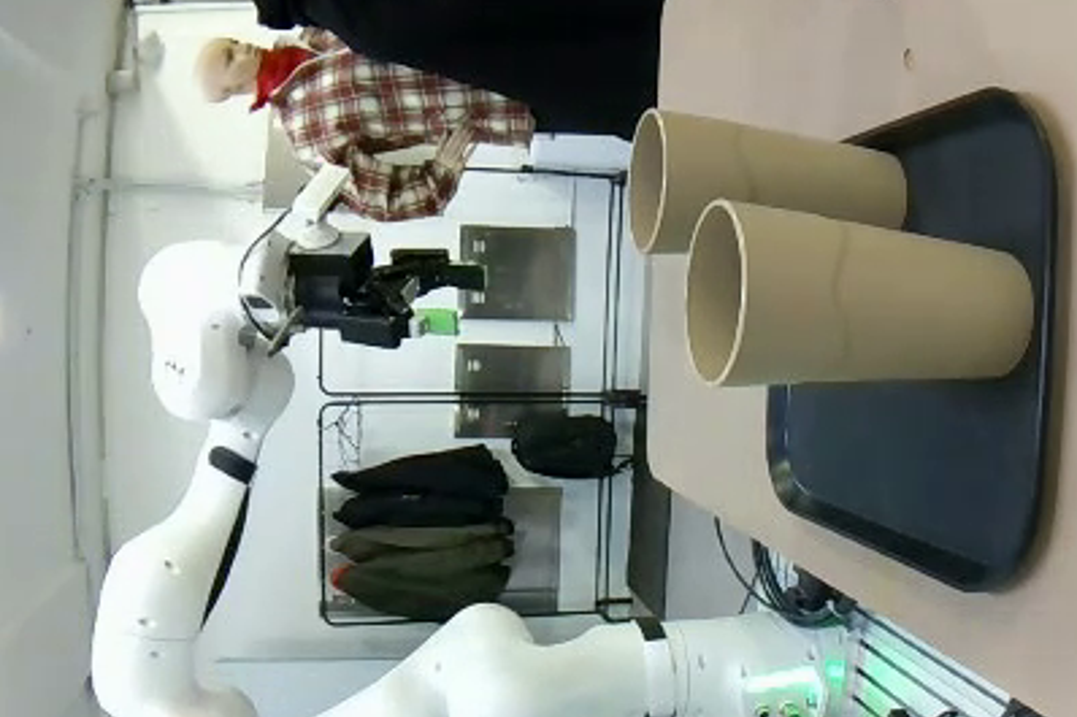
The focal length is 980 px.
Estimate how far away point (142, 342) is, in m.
3.986
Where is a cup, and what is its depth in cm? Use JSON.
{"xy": [799, 298], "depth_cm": 40.7}
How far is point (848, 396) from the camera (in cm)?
65.9
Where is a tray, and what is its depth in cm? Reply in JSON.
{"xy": [921, 469], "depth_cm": 56.4}
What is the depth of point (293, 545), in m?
4.213
